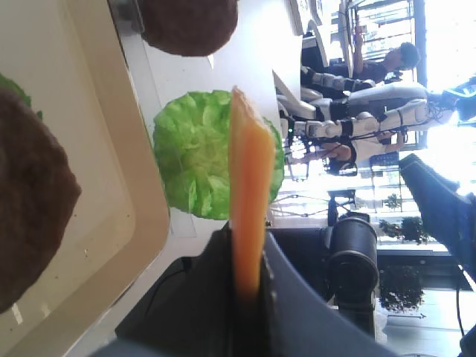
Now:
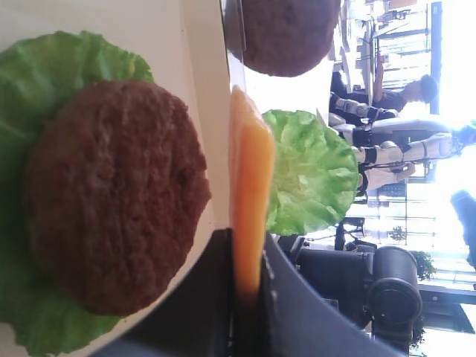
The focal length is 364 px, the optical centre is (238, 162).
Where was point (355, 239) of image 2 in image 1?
[347, 211]
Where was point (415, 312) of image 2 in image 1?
[372, 282]
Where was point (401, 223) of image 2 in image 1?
[395, 191]
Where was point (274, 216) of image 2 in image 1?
[209, 202]
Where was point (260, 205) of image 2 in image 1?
moved
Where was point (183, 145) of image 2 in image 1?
[23, 141]
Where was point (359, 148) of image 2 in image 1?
[335, 121]
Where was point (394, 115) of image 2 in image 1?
[371, 85]
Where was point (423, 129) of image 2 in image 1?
[398, 97]
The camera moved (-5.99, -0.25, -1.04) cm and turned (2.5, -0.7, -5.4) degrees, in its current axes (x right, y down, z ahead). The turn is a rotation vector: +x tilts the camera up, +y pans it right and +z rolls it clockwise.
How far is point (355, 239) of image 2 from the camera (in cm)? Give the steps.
Match in image 1: (347, 211)
Lens distortion: small
Without the rotation = (347, 211) rotated by (-2.5, 0.7, 5.4) degrees = (347, 238)
Disparity in x = 347 - 355 = -8 px, too small to triangulate
Depth by eye ≈ 344.2 cm
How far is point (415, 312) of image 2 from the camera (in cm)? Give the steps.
Match in image 1: (372, 282)
Lens distortion: small
Without the rotation = (372, 282) rotated by (-2.5, 0.7, 5.4) degrees = (366, 313)
Disparity in x = 366 - 415 = -49 px
Pixels from centre = 366 - 238 = 128 px
Depth = (focal length * move right - pixels from centre * move ahead) / disparity = (364 * (-5.99) - 128 * (-1.04)) / (-49) = (-2180.36 - (-133.12)) / (-49) = -2047.24 / (-49) = 41.8 cm
